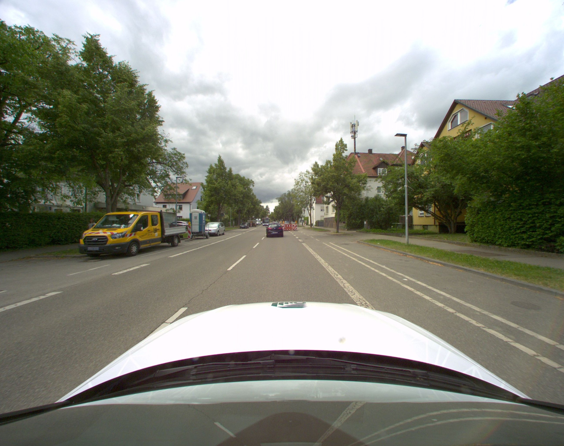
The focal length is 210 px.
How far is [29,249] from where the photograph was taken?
11.9 meters

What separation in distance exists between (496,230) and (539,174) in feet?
9.39

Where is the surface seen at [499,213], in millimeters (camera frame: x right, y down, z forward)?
(9353, -337, 9233)

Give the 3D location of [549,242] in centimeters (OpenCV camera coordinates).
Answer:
(952, 74, 761)

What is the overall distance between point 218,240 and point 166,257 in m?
8.51

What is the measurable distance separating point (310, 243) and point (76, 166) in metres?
13.8

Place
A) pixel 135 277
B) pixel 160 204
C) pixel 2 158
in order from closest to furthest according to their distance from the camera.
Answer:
1. pixel 135 277
2. pixel 2 158
3. pixel 160 204

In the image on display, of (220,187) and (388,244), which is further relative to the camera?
(220,187)

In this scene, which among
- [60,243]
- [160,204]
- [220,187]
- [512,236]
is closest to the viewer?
[512,236]

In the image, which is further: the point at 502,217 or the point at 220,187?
the point at 220,187

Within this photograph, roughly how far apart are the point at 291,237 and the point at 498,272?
15880mm

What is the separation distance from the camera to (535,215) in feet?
26.1

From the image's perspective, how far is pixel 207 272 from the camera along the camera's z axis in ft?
21.0

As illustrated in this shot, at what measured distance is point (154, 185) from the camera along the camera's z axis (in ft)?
80.8

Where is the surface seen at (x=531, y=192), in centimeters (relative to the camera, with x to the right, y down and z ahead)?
(936, -109, 806)

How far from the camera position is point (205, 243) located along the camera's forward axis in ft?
52.5

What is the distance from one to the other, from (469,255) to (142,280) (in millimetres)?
11235

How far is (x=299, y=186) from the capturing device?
43.6 meters

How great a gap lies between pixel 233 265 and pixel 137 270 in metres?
3.05

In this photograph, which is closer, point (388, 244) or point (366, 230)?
point (388, 244)

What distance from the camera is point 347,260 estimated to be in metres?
8.15

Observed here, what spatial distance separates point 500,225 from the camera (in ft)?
30.3

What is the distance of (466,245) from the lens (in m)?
11.0
